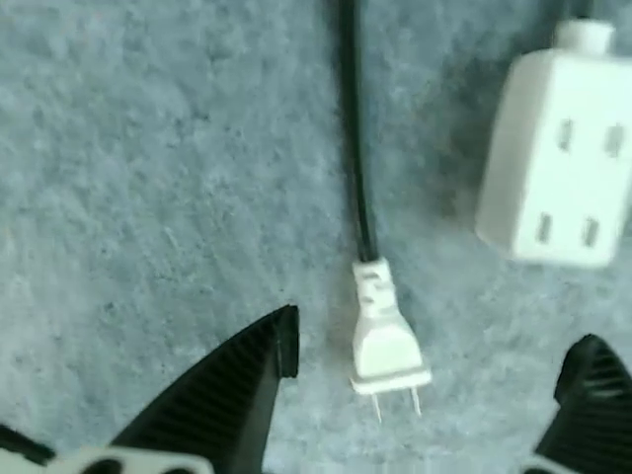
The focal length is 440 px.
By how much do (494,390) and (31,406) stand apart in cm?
15.1

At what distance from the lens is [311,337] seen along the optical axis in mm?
139

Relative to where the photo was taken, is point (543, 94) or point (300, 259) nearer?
point (543, 94)

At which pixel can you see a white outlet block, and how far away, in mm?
[561,157], 102 mm

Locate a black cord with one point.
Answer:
[354, 128]

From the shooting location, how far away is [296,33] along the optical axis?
107 mm

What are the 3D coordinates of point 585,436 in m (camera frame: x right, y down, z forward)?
(0.047, 0.036, 0.081)

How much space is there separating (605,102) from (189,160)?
0.100 meters

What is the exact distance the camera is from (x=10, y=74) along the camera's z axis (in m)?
0.106

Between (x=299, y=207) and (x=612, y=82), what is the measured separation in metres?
0.079

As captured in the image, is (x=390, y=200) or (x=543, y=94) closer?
(x=543, y=94)

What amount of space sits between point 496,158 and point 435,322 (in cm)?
5.3

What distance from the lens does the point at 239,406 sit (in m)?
0.090

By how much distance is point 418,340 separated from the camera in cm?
14.1

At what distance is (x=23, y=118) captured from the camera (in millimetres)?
110

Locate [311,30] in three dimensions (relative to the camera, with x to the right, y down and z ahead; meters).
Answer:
(-0.004, -0.050, 0.107)

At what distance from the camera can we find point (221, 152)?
0.116 metres

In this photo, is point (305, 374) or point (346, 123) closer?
point (346, 123)

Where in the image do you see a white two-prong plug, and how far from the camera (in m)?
(384, 345), 0.128 m

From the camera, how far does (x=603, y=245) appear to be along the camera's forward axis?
109 millimetres
